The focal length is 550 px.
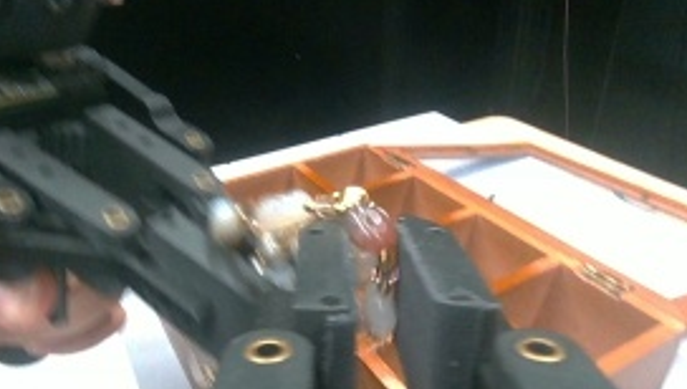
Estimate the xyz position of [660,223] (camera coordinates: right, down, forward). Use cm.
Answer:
(23.4, 2.2, 41.9)

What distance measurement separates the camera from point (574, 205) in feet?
1.457

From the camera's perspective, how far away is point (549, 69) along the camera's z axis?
153.0cm

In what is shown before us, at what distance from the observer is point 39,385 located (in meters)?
0.284

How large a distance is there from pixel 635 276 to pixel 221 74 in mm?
923

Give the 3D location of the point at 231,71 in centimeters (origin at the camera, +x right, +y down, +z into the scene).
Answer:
(-23.1, -24.9, 112.4)

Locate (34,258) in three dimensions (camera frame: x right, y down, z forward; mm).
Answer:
(-68, 14, 115)

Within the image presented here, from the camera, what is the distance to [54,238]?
11.6 centimetres

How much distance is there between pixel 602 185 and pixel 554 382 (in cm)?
45.7

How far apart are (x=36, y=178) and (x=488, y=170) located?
1.419 ft

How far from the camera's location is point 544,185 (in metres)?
0.477

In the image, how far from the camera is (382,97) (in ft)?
4.535

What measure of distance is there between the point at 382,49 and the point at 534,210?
96.6cm

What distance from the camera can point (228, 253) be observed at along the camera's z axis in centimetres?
11.6

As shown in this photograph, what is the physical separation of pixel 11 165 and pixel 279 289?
0.073 meters

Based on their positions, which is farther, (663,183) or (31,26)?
(663,183)

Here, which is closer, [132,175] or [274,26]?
[132,175]

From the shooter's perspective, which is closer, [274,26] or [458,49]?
[274,26]

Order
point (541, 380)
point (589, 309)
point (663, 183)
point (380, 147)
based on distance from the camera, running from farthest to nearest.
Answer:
point (663, 183)
point (380, 147)
point (589, 309)
point (541, 380)

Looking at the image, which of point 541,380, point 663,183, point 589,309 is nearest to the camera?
point 541,380

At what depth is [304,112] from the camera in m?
1.261

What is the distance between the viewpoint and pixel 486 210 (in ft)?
1.137
